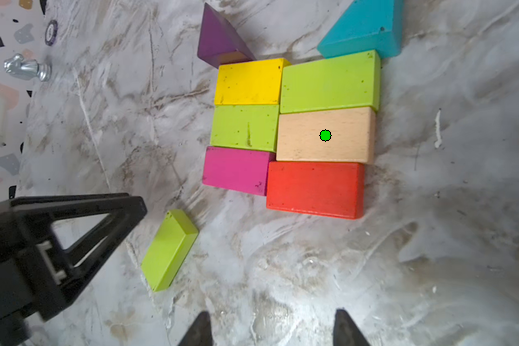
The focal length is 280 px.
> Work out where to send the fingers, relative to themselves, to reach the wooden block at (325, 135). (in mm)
30 millimeters to the right, then 29 millimeters up, then 95 millimeters forward.
